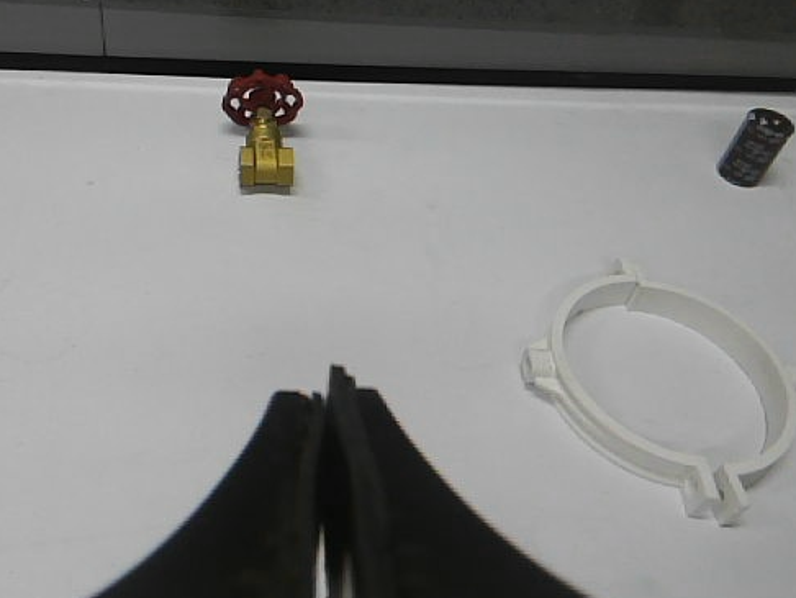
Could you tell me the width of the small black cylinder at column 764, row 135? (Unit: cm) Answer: 2.9 cm
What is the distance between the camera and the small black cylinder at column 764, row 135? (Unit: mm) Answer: 520 mm
